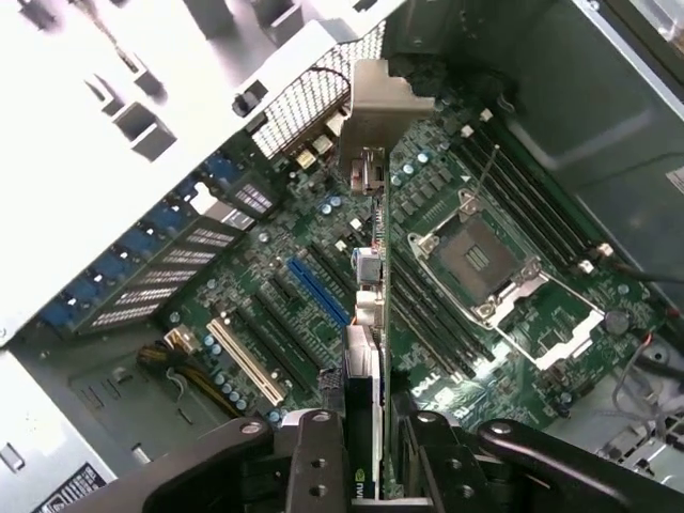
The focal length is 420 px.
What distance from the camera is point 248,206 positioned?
298 millimetres

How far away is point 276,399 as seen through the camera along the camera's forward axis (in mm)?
336

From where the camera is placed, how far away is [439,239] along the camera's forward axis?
34.5 cm

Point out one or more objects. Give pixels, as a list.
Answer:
- bracket (381, 102)
- gpu (370, 268)

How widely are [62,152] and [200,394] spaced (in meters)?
0.248

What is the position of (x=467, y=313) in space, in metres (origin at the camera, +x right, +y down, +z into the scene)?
(0.104, 0.043, 0.345)

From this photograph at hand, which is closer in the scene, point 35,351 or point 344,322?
point 35,351

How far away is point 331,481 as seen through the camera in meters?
0.078

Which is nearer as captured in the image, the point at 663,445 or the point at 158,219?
the point at 158,219

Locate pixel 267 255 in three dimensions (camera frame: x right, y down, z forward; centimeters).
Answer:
(-6.1, -0.5, 35.1)

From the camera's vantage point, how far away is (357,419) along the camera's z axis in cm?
13.2

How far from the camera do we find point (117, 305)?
0.863 ft

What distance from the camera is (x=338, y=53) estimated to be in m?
0.243

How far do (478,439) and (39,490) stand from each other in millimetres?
222

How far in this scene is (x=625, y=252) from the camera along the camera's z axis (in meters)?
0.337

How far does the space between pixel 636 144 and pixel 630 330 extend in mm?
168

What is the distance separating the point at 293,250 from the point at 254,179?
0.101m

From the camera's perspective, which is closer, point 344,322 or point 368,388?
point 368,388
